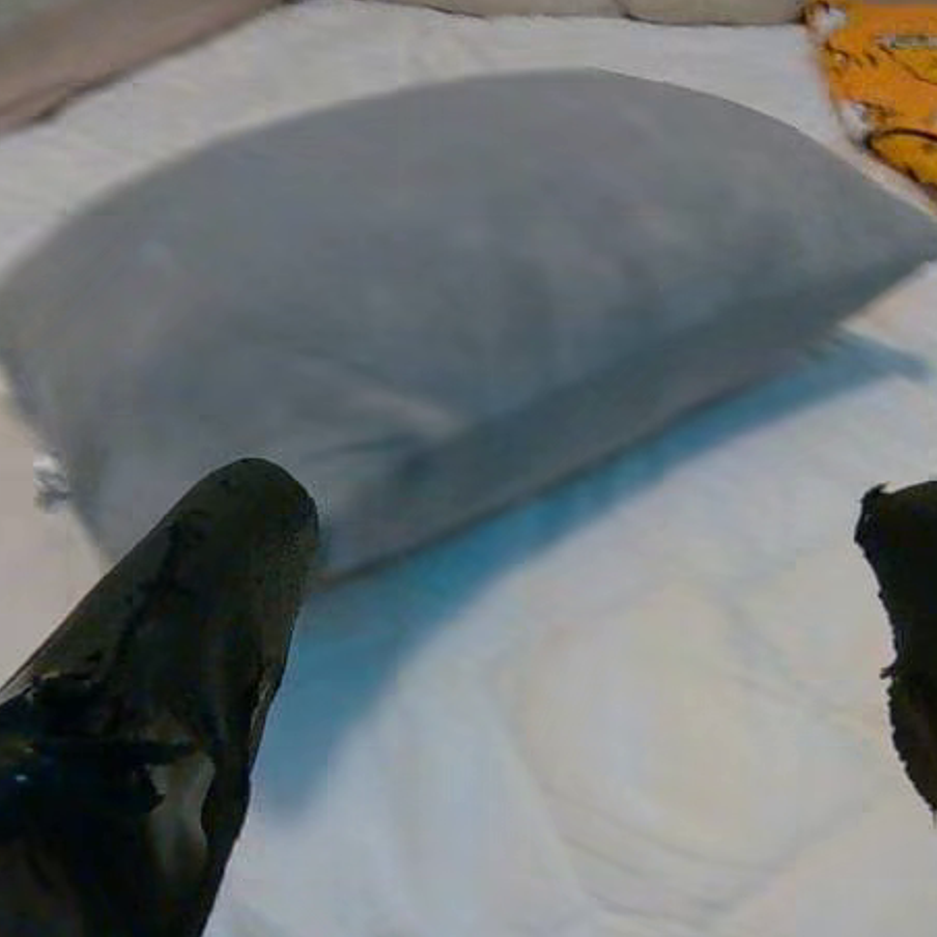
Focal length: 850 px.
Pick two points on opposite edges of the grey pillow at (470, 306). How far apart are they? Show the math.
True span ≈ 18.6 cm
Edge pixels: (372, 97), (554, 484)
Span in the image = √((554 - 372)² + (484 - 97)²) = 428 px
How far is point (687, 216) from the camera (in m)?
0.334
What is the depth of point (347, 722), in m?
0.305
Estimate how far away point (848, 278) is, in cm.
38.9
